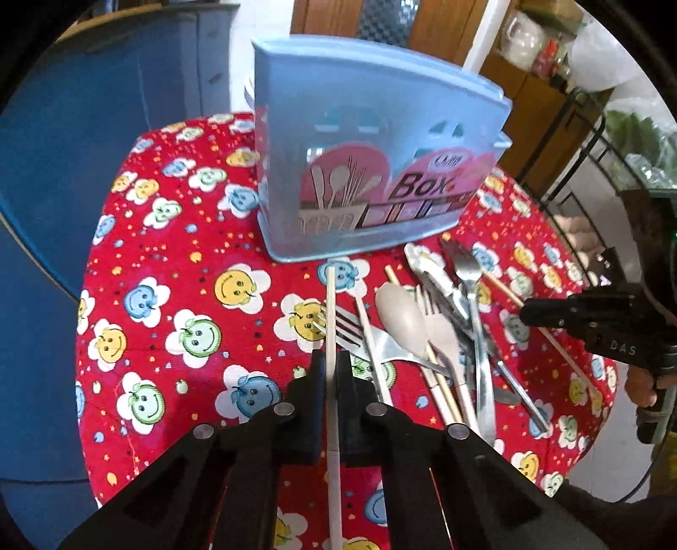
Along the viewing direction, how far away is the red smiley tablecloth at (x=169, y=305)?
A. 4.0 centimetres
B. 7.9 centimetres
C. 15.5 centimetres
C.
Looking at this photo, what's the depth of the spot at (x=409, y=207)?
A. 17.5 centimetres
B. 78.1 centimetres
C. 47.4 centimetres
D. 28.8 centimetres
A.
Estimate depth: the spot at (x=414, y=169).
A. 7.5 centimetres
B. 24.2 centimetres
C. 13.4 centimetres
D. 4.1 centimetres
C.
